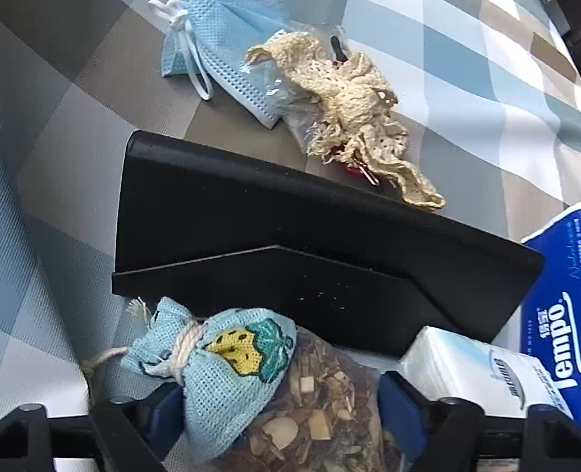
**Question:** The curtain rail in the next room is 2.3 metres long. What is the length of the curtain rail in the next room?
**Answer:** The curtain rail in the next room is 2.3 metres long.

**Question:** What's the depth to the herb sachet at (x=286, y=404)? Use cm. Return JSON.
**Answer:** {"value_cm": 11.6}

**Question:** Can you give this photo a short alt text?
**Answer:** A robot gripper reaches over a checked cloth holding a black case, a tied bag of brown chips and other small items.

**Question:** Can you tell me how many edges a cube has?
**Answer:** A cube has twelve edges.

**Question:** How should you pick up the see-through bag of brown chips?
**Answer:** Gently, without tearing or spilling it

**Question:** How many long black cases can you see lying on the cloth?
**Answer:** Just one

